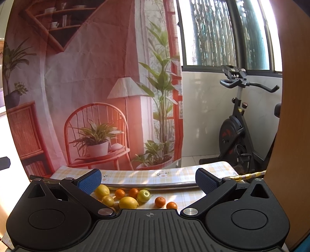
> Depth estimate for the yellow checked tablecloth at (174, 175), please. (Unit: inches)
24.4
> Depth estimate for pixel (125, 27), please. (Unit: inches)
28.4
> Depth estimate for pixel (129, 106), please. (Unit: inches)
35.4
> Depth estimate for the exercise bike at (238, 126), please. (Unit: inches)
41.6
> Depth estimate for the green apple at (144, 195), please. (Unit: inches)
18.4
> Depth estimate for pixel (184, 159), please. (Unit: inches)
64.8
